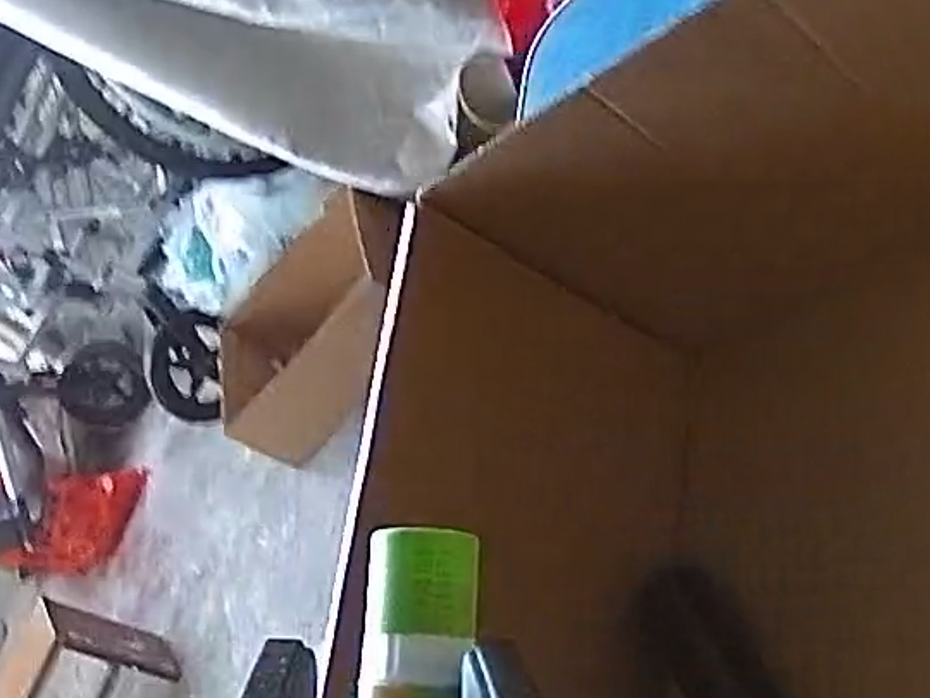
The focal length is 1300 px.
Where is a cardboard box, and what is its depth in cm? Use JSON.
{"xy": [290, 374], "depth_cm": 164.4}
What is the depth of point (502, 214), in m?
0.405
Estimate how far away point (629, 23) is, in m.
0.589
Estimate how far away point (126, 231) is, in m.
2.020
